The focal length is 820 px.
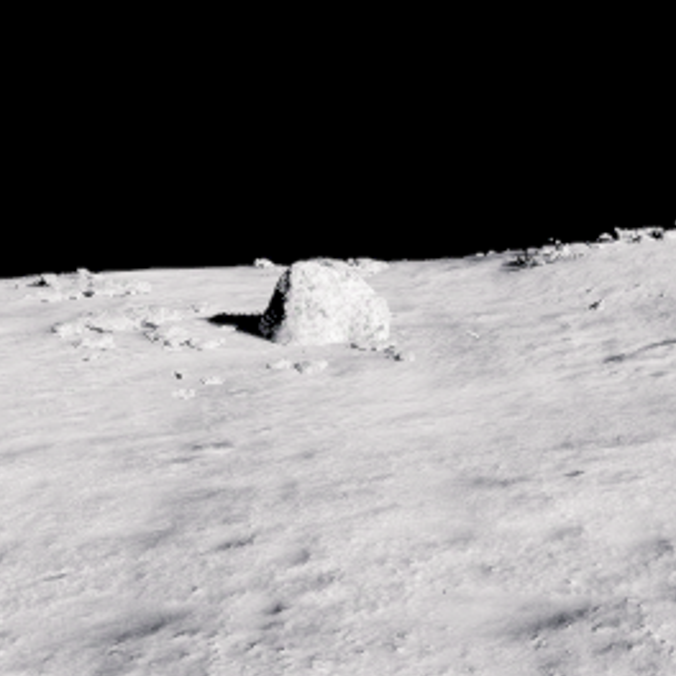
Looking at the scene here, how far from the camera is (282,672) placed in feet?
24.0

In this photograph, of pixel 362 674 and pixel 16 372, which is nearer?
pixel 362 674

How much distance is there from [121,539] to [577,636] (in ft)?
19.7

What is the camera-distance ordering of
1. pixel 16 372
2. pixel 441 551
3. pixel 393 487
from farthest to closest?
pixel 16 372
pixel 393 487
pixel 441 551

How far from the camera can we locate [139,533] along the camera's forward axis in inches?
432

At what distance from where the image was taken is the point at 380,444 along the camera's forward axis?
14722 mm

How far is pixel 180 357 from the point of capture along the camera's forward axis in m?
21.3

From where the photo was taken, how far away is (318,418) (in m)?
16.3

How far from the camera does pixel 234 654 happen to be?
768cm

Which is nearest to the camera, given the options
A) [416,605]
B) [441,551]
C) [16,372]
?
[416,605]

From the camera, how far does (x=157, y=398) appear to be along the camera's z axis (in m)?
17.8

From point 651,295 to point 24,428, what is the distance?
21.4m

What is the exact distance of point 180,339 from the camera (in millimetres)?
22420

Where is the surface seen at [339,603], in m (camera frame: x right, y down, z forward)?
(0.01, 2.93, 8.77)

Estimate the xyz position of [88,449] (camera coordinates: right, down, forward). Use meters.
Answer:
(-4.66, 2.07, 14.64)

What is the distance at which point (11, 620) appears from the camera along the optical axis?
845 cm

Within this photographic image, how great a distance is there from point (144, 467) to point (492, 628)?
291 inches

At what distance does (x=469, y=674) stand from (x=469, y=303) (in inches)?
908

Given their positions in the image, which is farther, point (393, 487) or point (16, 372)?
point (16, 372)

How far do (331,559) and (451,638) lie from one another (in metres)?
2.39

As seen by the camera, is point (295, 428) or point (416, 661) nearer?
point (416, 661)

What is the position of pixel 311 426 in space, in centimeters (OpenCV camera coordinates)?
(-58, 176, 1581)

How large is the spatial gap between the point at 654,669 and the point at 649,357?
562 inches
